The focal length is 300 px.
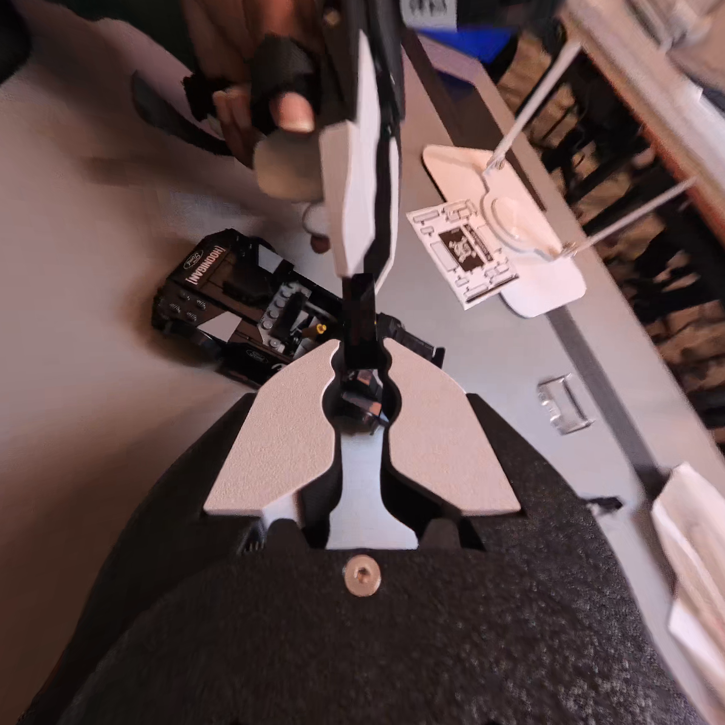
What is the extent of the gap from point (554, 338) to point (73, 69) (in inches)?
17.36

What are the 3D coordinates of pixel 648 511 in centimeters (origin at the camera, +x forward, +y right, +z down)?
(28.0, 26.3, 13.7)

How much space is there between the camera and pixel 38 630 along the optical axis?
0.11 m

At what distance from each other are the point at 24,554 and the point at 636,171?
3.20 meters

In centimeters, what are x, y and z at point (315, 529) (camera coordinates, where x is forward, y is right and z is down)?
(16.1, -2.5, 8.9)

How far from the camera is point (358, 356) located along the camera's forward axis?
0.14 meters

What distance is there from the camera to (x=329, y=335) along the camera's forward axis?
0.592 feet

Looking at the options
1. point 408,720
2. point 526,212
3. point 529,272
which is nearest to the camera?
point 408,720

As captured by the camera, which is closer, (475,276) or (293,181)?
(293,181)

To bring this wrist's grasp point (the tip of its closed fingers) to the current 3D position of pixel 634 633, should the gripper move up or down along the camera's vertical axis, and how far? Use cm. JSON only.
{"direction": "down", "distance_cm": 4.9}

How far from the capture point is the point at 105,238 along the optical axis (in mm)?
170

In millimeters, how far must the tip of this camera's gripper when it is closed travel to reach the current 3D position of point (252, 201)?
155

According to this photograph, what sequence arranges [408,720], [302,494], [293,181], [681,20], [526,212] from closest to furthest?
[408,720] < [302,494] < [293,181] < [681,20] < [526,212]

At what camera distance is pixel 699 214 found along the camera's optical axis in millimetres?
1095

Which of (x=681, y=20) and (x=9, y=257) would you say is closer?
(x=9, y=257)

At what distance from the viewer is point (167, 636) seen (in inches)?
1.70

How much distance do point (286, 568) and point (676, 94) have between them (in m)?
0.33

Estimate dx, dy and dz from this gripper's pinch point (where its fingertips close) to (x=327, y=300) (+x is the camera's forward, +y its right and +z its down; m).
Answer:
(0.041, -0.021, -0.029)

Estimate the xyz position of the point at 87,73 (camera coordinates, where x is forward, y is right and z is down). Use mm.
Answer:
(202, -182, -192)

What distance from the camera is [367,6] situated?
12.4cm

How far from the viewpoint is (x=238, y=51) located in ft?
0.50

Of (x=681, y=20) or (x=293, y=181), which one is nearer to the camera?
(x=293, y=181)

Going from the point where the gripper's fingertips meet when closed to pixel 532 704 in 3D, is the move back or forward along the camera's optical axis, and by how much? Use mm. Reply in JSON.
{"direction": "back", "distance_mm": 107}

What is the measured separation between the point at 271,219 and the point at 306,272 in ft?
0.16

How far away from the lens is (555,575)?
0.05 meters

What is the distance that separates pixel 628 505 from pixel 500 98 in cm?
61.8

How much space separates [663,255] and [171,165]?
2343mm
